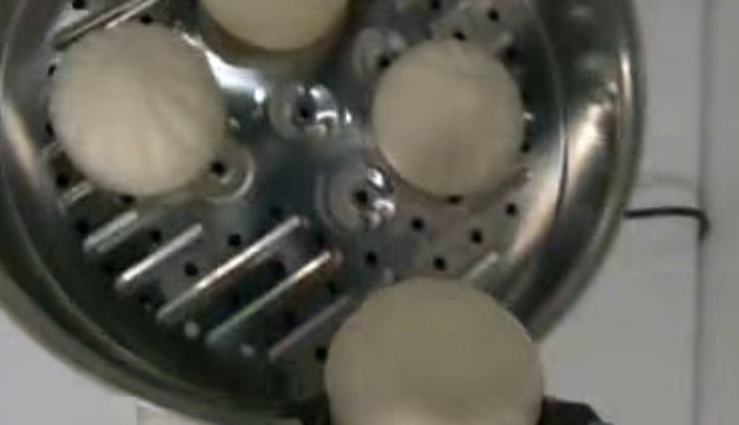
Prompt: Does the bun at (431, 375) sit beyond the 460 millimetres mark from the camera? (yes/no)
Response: No

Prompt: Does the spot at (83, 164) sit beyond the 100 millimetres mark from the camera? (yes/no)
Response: Yes

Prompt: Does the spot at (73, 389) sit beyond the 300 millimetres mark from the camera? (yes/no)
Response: Yes

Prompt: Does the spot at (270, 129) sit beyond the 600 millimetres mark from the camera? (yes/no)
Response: No

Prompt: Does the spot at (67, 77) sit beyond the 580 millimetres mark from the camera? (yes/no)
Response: No

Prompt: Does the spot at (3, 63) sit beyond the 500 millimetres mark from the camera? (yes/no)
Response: No

